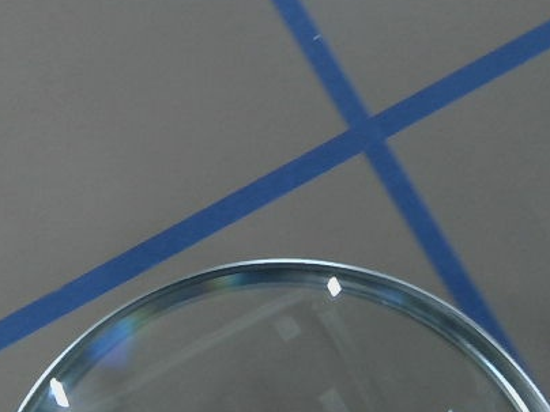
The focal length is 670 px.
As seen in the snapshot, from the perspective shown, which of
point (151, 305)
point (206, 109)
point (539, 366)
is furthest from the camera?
point (206, 109)

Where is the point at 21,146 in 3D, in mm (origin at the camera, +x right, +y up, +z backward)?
(-100, 24, -267)

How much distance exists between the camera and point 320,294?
0.725 ft

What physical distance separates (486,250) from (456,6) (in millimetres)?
98

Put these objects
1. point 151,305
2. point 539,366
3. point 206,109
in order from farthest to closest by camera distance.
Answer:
point 206,109 → point 539,366 → point 151,305

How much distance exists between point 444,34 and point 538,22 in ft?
0.123

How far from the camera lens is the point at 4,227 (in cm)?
26.3

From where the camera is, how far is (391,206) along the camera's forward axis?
0.253 metres

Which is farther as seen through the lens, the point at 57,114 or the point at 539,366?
the point at 57,114

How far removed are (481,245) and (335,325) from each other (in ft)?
0.220

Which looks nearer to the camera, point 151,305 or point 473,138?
point 151,305

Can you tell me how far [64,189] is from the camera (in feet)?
0.864

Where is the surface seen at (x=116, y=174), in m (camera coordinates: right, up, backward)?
(-0.062, 0.012, -0.263)

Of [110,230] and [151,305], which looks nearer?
[151,305]

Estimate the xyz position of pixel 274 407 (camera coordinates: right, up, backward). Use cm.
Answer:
(0.0, -6.9, -22.8)

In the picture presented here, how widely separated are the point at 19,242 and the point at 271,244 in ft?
0.319

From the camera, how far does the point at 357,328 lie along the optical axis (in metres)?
0.222

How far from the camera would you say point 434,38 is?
0.258m

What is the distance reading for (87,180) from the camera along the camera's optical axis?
0.263 meters

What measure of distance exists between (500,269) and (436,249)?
2.5cm

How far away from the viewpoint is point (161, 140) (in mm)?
263

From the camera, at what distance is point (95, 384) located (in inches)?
8.58

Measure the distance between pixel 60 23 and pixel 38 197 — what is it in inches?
2.82
